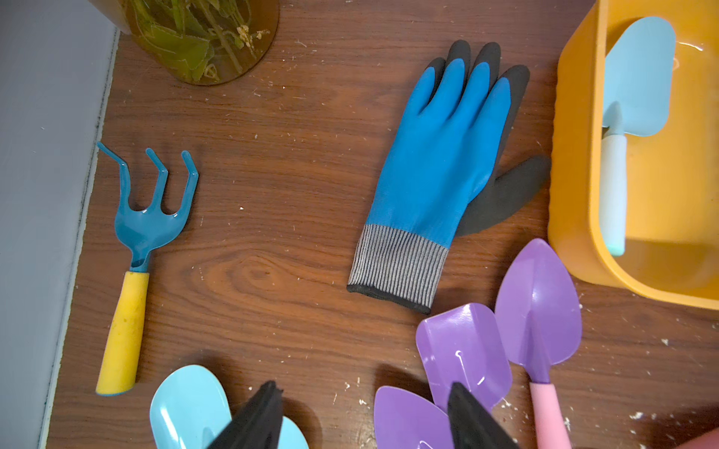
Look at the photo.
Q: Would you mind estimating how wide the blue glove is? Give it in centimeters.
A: Approx. 8.8 cm.
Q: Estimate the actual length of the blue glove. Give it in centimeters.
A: Approx. 24.1 cm.
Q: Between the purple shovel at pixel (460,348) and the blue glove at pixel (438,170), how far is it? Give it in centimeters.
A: Approx. 14.5 cm.
